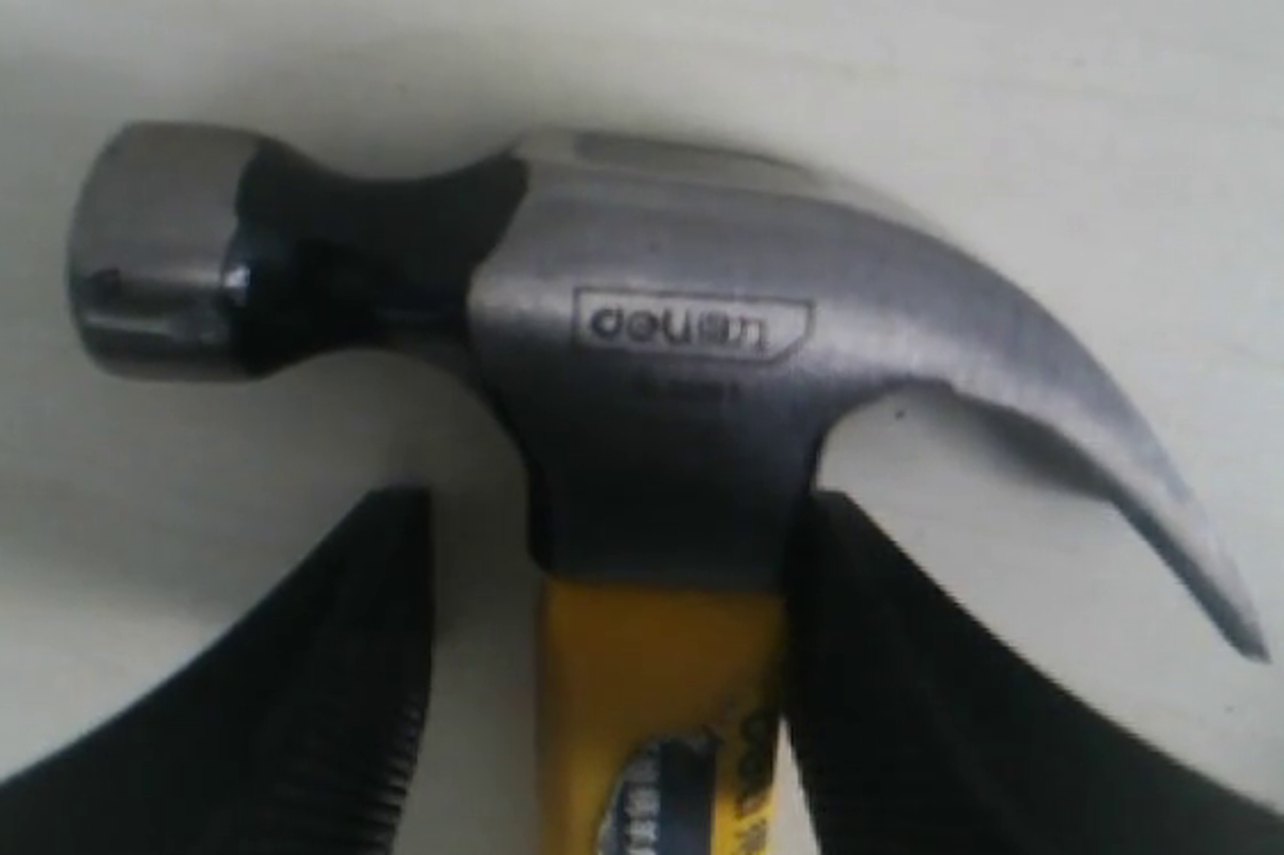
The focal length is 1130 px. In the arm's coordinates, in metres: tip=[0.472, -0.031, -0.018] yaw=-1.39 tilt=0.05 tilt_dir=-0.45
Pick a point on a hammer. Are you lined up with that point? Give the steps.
Hammer: pixel (668, 315)
Going straight down, the gripper lands at: (617, 569)
Error right in the picture: about 0.003 m
Error up in the picture: about 0.035 m
Picture right, in the arm's axes = (cos(yaw), sin(yaw)) = (cos(-1.39), sin(-1.39)) = (0.180, -0.984)
Picture up, in the arm's axes = (-sin(yaw), cos(yaw)) = (0.984, 0.180)
Move = error right * picture right + error up * picture up = 0.003 * (0.180, -0.984) + 0.035 * (0.984, 0.180) = (0.035, 0.003) m
New position = tip + move = (0.472, -0.031) + (0.035, 0.003) = (0.507, -0.028) m
Length of the move = sqrt(0.035^2 + 0.003^2) = 0.035 m
Lined up (within 0.02 m)? 0.035 >= 0.02, so no
